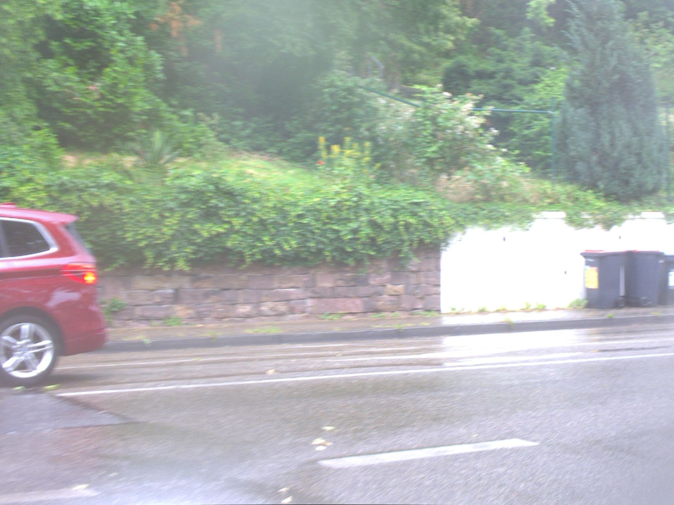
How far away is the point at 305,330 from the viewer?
2053 centimetres

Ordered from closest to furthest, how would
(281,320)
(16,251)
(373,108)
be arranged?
(16,251)
(281,320)
(373,108)

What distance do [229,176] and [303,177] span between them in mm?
2158

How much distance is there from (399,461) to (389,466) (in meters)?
0.18

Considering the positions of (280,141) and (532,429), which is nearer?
(532,429)

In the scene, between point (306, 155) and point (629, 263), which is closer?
point (629, 263)

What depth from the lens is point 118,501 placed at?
7.55 meters

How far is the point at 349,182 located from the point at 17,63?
583cm

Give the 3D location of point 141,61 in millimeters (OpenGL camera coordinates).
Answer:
(-3501, 3400, -25809)

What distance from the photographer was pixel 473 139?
81.7ft

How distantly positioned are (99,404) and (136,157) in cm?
1408

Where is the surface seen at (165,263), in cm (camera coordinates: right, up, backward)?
(-255, -16, -2144)

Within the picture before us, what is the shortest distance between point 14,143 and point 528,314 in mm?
9315

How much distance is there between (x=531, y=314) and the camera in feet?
82.5

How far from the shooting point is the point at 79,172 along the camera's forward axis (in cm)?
2054

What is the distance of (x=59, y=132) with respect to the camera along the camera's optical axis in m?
25.0

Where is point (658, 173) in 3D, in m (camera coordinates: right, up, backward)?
(5.98, 1.46, -26.97)

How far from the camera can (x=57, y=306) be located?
41.2ft

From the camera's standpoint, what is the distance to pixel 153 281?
21.5 m

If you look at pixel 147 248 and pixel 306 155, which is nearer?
pixel 147 248

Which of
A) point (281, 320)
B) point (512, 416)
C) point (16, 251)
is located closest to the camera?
point (512, 416)

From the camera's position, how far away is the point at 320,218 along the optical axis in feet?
74.2

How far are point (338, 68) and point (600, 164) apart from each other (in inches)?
213
